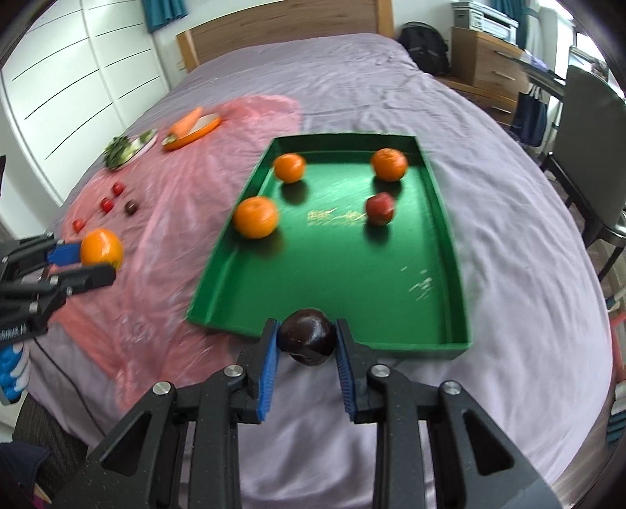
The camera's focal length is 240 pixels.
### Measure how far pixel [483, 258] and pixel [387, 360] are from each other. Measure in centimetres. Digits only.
14.1

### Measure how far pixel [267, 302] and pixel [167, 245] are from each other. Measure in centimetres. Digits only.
16.4

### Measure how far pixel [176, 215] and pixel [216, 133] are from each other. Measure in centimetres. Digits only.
27.0

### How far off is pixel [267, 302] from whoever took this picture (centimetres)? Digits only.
20.9

